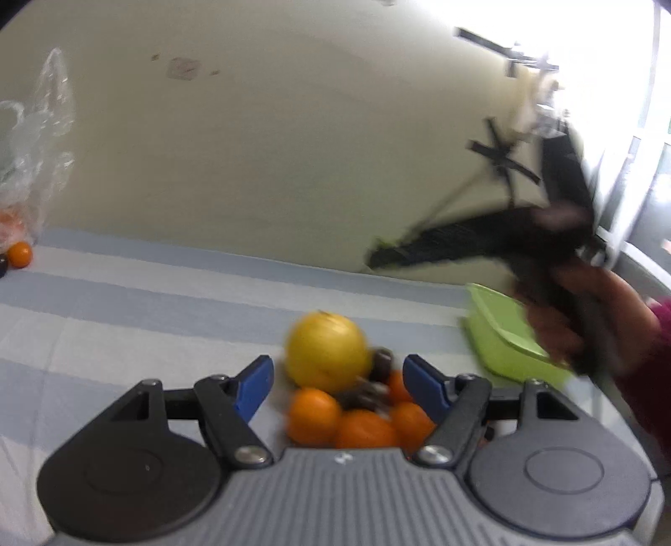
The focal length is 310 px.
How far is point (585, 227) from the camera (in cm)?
14.2
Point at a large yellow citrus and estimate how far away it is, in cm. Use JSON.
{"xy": [327, 349], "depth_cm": 20.7}
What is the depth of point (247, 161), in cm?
34.0
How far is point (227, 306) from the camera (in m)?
0.286
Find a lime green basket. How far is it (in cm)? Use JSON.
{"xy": [502, 336], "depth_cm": 31.3}
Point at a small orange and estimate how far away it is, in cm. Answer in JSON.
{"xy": [313, 419], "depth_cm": 17.2}
